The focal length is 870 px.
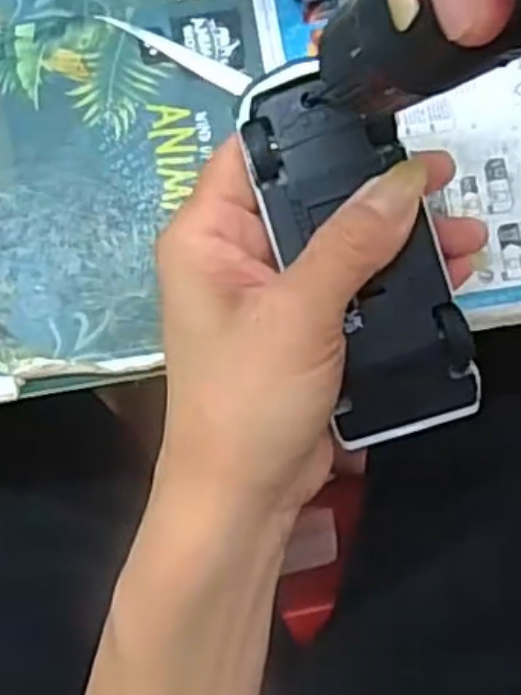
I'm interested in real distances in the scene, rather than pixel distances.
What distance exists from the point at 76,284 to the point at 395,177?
136mm

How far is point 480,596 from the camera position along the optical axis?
19.25 inches

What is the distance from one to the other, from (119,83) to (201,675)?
8.74 inches

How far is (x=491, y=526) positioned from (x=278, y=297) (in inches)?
11.39

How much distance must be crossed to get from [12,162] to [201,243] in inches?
4.42

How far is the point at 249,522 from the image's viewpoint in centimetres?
28.2

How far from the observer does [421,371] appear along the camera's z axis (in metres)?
0.301

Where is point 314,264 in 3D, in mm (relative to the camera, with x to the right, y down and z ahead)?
(16, -26, 265)

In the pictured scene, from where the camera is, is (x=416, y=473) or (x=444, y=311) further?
(x=416, y=473)

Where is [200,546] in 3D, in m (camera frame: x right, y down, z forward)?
(-0.019, 0.059, 0.277)

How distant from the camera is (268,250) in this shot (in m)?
0.293

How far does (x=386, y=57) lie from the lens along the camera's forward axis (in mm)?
280

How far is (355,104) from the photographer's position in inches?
11.22

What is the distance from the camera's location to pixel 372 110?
0.286 m

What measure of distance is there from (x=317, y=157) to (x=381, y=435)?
0.316 feet

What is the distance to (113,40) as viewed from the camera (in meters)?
0.346

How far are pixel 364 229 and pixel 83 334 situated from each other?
129mm

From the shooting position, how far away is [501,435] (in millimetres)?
511

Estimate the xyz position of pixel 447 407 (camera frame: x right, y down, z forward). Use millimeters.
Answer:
(62, 18, 304)
